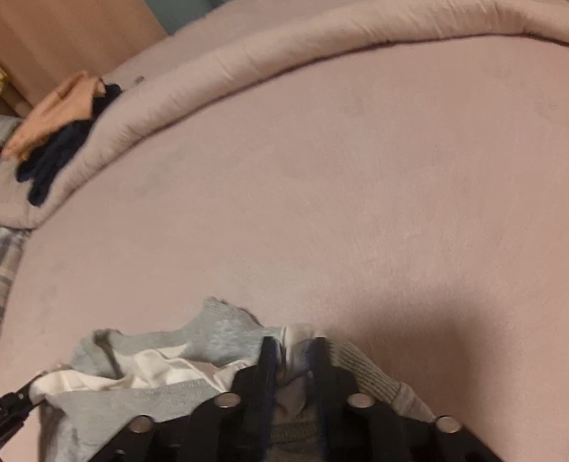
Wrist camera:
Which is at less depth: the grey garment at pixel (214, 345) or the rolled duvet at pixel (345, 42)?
Pretty sure it's the grey garment.

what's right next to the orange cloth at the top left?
a dark piece of cloth

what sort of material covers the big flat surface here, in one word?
fabric

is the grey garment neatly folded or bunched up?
it's bunched up and rumpled.

